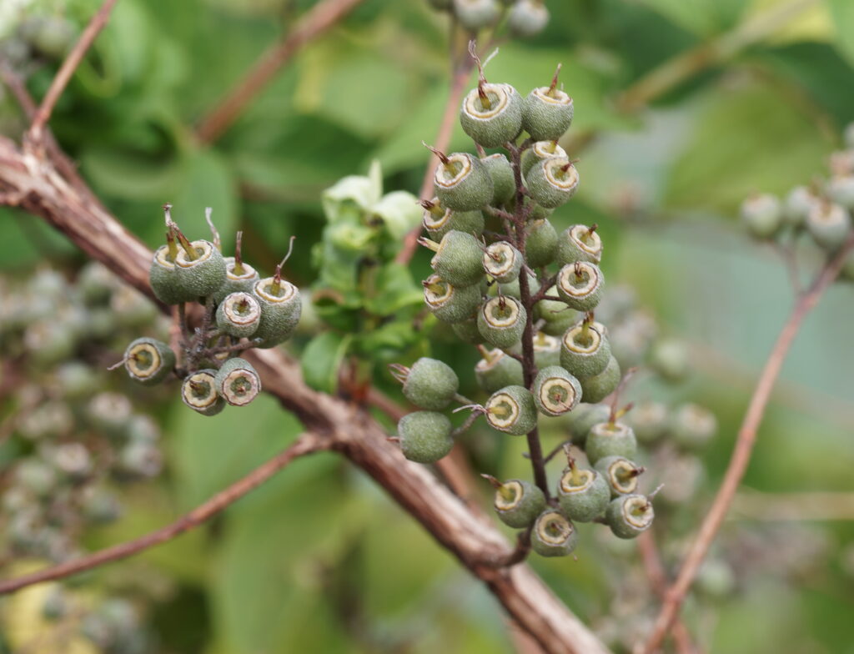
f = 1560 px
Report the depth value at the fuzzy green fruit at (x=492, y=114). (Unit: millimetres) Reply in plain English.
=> The fuzzy green fruit at (x=492, y=114) sits about 124 mm away.
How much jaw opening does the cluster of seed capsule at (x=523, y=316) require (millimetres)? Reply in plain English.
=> Around 18 mm, I'd say.
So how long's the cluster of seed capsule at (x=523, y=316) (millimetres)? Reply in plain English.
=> I'd put the cluster of seed capsule at (x=523, y=316) at 42 mm.
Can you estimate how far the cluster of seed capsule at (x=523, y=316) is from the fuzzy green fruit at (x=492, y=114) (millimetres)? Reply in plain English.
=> 17 mm
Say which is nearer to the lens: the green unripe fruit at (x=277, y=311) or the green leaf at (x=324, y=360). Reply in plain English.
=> The green unripe fruit is the nearer one.
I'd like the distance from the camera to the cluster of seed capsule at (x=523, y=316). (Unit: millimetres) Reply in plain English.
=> The depth is 127 mm.
